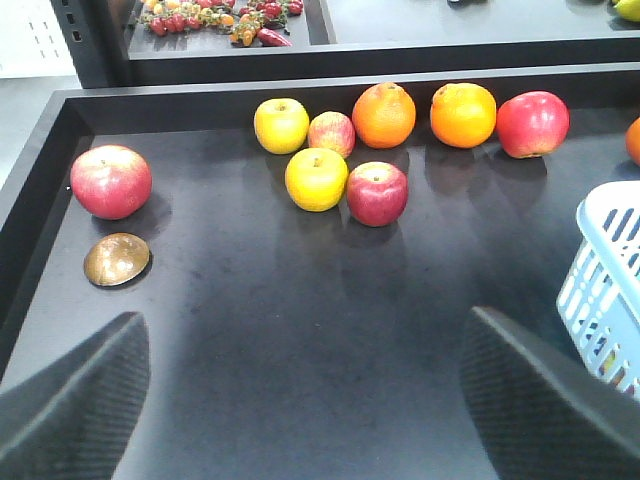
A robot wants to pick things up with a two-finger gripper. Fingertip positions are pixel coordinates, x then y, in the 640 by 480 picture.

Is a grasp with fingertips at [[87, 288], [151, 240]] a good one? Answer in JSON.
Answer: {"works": true}

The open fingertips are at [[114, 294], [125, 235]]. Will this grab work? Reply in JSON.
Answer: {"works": false, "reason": "slips"}

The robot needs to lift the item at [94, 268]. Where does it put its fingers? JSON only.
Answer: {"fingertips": [[86, 286], [149, 240]]}

